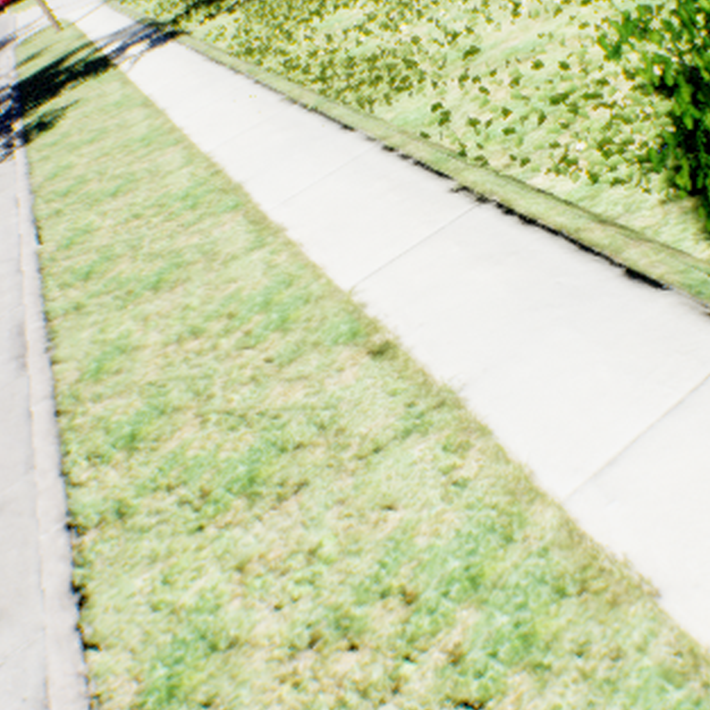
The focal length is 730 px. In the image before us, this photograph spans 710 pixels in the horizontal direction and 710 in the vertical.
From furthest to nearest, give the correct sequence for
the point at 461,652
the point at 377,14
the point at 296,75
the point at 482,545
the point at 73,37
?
the point at 73,37 → the point at 377,14 → the point at 296,75 → the point at 482,545 → the point at 461,652

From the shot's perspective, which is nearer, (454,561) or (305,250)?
(454,561)

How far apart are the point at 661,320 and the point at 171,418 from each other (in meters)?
2.84

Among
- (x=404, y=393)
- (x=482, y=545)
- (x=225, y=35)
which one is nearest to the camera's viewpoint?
(x=482, y=545)

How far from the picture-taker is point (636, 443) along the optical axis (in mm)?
2989

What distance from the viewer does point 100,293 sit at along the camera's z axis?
631 cm

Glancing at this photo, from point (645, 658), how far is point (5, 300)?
22.0ft

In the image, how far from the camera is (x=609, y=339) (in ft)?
11.3

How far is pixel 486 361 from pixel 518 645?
4.70 ft

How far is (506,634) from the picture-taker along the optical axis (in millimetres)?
2711

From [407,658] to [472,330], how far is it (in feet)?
5.59

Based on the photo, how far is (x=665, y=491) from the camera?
2789 mm

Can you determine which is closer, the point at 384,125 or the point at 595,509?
the point at 595,509

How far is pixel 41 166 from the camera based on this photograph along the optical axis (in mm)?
10280

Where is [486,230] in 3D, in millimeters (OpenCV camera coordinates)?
(863, -817, 4572)

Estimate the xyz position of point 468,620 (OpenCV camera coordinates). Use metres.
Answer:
(0.43, 0.94, 2.82)

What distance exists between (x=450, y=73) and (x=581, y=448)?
17.0ft

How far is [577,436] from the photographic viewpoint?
3149 mm

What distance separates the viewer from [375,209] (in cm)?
540

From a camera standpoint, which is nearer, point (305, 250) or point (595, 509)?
point (595, 509)

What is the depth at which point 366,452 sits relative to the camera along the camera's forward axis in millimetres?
3645

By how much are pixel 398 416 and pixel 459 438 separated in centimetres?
40

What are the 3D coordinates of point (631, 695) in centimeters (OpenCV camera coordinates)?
(88, 104, 239)
